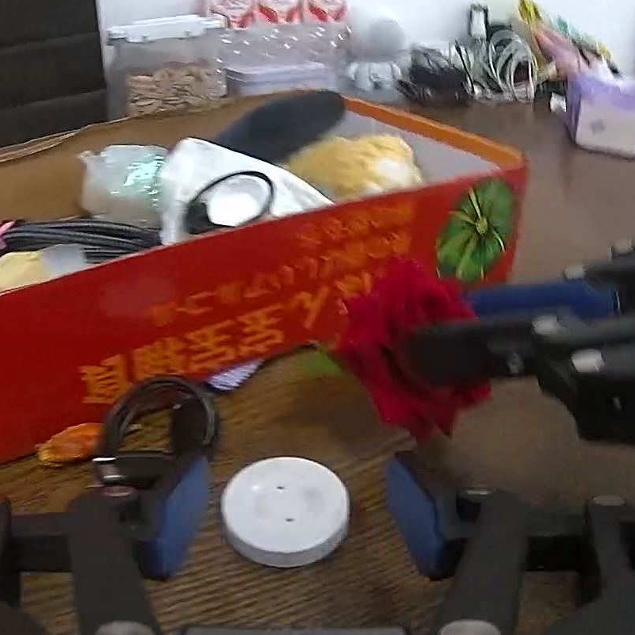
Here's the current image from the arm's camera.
Were the photo reflected across its vertical midline, where would the tissue pack end up, right or left? -> left
Keeping the rose at (390, 364) visible while masking the white round disc, from which side of the image should a card slide in: left or right? -> left
To pan the camera from the rose at (390, 364) toward the white round disc, which way should it turn, left or right? -> left
If the robot was trying to centre the red cardboard box at (177, 345), did its aim overshoot to the right? -> yes
Measuring distance in pixels from the image's bottom edge, which of the tissue pack or the rose at (390, 364) is farther? -> the tissue pack
